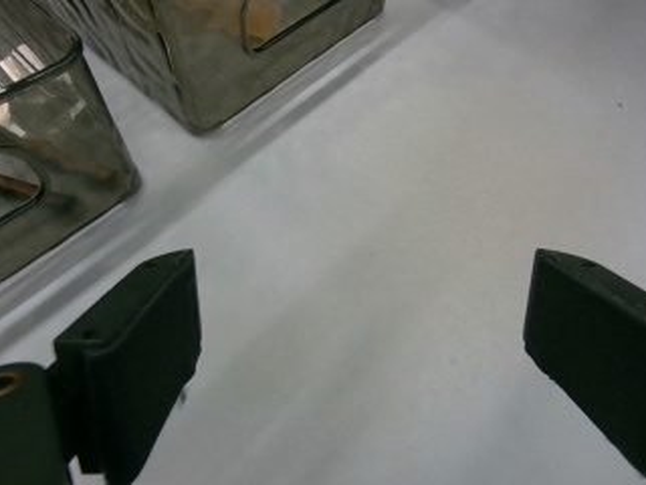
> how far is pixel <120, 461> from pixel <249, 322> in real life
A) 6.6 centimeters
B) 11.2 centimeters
B
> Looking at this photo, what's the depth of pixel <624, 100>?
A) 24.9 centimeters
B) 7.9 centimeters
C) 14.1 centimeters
A
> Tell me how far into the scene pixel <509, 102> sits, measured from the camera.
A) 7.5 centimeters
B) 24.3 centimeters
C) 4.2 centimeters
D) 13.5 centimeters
B
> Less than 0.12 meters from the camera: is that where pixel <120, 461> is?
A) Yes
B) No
A
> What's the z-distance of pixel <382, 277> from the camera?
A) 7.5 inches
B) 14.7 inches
A
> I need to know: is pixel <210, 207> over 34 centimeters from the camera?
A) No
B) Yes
A
